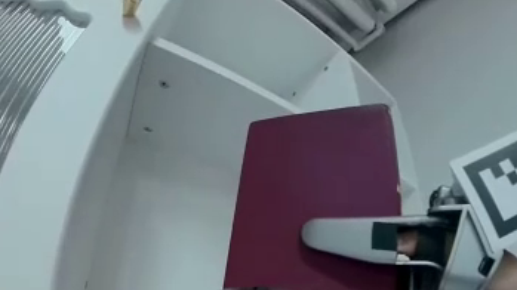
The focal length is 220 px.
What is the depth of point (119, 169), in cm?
37.0
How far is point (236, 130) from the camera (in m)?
0.361
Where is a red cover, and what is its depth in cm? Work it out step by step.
Pixel: (323, 170)
Endpoints: (239, 187), (399, 212)
Span in pixels = sqrt((399 - 239)**2 + (212 - 187)**2) = 162 px
True span ~ 15.3 cm
Depth = focal length * true span / span in pixels = 220 * 15.3 / 162 = 20.8 cm
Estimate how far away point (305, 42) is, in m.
0.501
